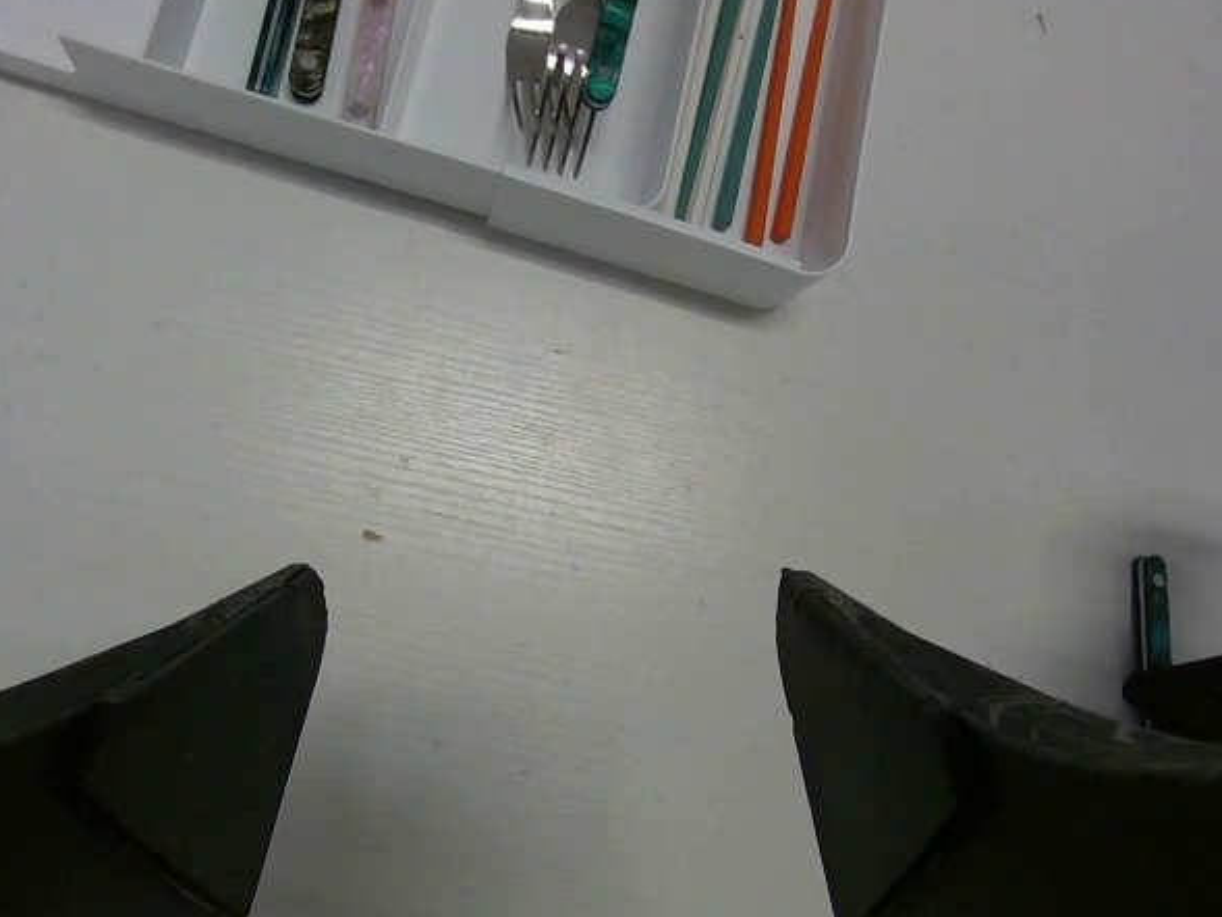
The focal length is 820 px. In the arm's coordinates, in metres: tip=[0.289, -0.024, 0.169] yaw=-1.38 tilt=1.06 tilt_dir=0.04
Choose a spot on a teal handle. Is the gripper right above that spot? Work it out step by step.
Teal handle: pixel (741, 140)
Going straight down, the gripper lands at: (449, 604)
Error right in the image ≈ 0.117 m
Error up in the image ≈ 0.198 m
Image right, in the arm's axes = (cos(yaw), sin(yaw)) = (cos(-1.38), sin(-1.38)) = (0.190, -0.982)
Image up, in the arm's axes = (-sin(yaw), cos(yaw)) = (0.982, 0.190)
Move = error right * image right + error up * image up = 0.117 * (0.190, -0.982) + 0.198 * (0.982, 0.190) = (0.217, -0.077) m
Goal = tip + move = (0.289, -0.024) + (0.217, -0.077) = (0.506, -0.101) m
Distance to move = sqrt(0.217^2 + (-0.077)^2) = 0.230 m
Lined up (within 0.02 m)? 0.230 >= 0.02, so no
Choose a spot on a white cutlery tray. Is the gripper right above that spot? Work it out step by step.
White cutlery tray: pixel (160, 52)
Going straight down, the gripper lands at: (449, 604)
Error right in the image ≈ -0.111 m
Error up in the image ≈ 0.192 m
Image right, in the arm's axes = (cos(yaw), sin(yaw)) = (cos(-1.38), sin(-1.38)) = (0.190, -0.982)
Image up, in the arm's axes = (-sin(yaw), cos(yaw)) = (0.982, 0.190)
Move = error right * image right + error up * image up = -0.111 * (0.190, -0.982) + 0.192 * (0.982, 0.190) = (0.167, 0.145) m
Goal = tip + move = (0.289, -0.024) + (0.167, 0.145) = (0.456, 0.121) m
Distance to move = sqrt(0.167^2 + 0.145^2) = 0.221 m
Lined up (within 0.02 m)? 0.221 >= 0.02, so no
